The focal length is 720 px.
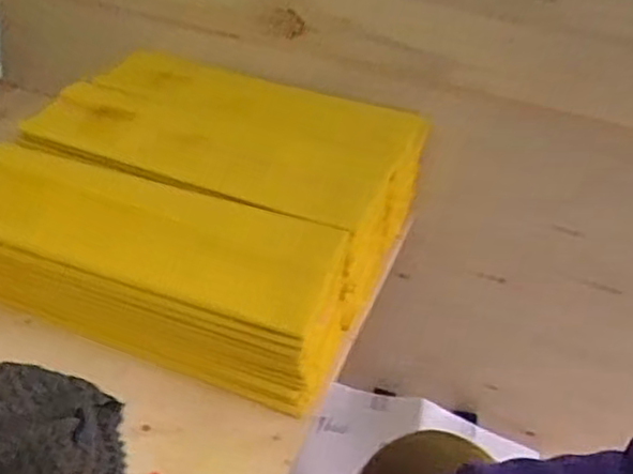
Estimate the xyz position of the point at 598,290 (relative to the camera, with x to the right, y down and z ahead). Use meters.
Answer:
(0.328, 0.069, 0.969)

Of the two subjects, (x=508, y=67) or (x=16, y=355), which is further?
(x=508, y=67)

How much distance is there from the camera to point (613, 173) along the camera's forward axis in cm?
90.9

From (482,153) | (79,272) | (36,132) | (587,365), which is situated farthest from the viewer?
(587,365)

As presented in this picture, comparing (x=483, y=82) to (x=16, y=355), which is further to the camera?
(x=483, y=82)

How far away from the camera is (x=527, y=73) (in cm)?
87.3

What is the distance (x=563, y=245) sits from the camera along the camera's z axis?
3.146 feet

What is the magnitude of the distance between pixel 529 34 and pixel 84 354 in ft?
1.921

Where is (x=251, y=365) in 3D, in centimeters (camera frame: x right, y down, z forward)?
(-5.6, 10.9, 60.9)

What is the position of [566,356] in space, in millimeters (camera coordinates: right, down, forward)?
(312, 159, 1021)

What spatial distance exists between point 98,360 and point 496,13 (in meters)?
0.579

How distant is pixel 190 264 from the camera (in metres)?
0.636

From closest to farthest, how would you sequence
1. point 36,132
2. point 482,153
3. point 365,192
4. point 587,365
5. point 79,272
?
point 79,272
point 36,132
point 365,192
point 482,153
point 587,365

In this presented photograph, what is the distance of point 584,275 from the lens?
964 mm

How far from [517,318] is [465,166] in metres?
0.222

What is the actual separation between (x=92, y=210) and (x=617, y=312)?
0.666 m

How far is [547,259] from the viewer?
3.178 feet

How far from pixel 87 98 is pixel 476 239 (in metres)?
0.514

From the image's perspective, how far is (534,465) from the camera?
38.4cm

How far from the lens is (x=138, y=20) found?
935mm

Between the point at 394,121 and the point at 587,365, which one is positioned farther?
the point at 587,365

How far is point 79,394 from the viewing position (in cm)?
55.2
